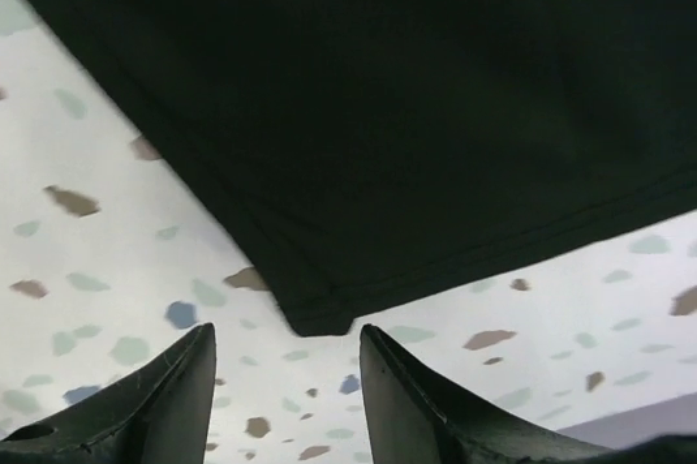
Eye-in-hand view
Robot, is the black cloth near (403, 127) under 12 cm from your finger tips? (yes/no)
Yes.
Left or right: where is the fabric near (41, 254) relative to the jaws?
Left.
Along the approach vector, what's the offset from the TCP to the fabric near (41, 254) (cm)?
2.9 cm.
